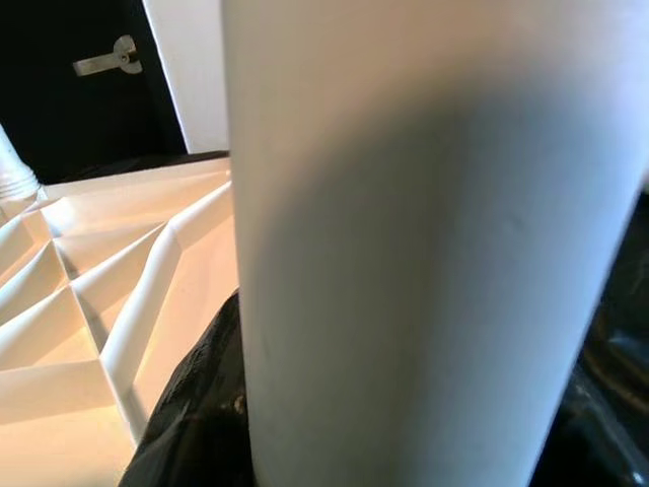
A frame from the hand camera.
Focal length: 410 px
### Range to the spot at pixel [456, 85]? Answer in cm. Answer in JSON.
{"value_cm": 4.3}

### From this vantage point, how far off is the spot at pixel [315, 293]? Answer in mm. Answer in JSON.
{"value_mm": 53}

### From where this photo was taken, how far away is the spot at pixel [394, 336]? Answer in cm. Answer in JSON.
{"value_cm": 5.1}

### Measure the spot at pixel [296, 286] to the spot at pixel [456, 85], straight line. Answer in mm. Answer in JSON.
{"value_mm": 31}

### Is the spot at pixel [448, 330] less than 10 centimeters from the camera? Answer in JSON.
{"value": true}

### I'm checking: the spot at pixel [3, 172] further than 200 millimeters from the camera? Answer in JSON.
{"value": true}

